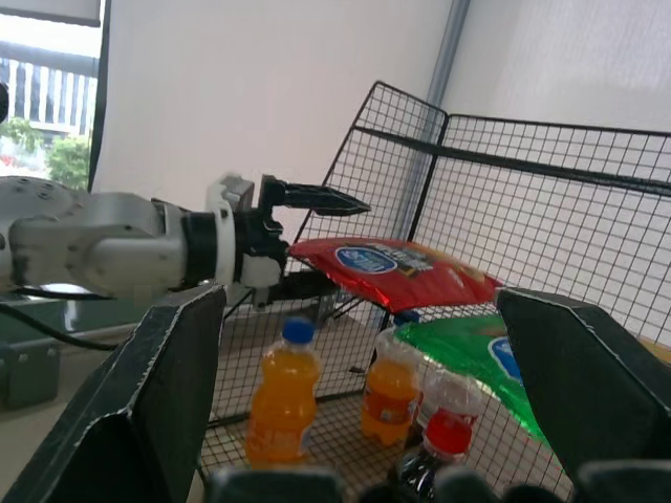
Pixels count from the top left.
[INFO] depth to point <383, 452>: 0.439 m.
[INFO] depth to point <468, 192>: 0.838 m.
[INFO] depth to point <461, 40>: 0.867 m.
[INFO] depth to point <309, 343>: 0.352 m.
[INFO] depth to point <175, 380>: 0.069 m.
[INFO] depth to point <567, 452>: 0.077 m.
